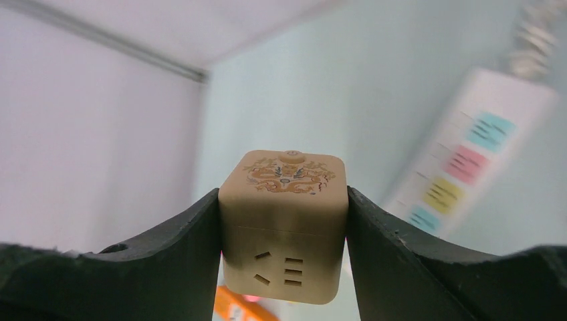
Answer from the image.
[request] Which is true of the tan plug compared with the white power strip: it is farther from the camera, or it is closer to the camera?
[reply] closer
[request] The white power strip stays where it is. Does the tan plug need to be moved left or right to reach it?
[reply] right
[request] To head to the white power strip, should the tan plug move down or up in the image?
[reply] up
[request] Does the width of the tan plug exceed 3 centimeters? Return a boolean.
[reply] true
